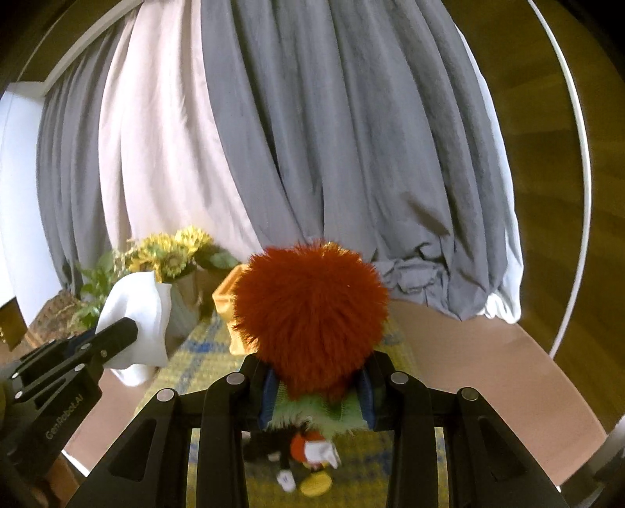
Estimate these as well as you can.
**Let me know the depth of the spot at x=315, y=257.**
10.8 centimeters

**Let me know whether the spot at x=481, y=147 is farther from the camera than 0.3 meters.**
yes

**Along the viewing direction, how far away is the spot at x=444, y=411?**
6.2 centimeters

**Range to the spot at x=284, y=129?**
49.7 centimeters

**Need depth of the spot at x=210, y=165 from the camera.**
58.7 centimeters

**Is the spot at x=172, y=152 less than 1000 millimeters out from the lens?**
yes

